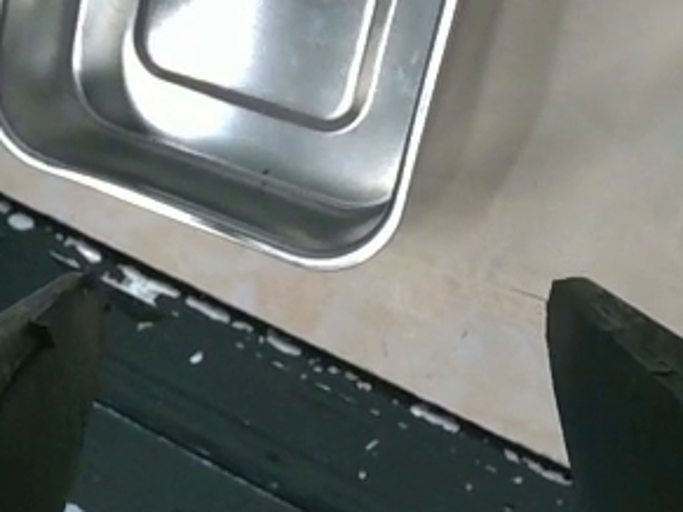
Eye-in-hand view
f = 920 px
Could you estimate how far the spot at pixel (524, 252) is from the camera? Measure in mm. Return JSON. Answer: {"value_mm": 316}
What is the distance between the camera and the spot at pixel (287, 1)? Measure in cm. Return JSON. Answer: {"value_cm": 31.9}
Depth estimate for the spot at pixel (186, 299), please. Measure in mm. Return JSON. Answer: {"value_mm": 373}
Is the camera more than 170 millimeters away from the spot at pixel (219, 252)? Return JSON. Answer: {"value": true}
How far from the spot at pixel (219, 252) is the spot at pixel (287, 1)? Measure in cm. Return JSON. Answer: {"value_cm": 10.2}
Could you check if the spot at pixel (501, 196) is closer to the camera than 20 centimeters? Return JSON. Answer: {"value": false}
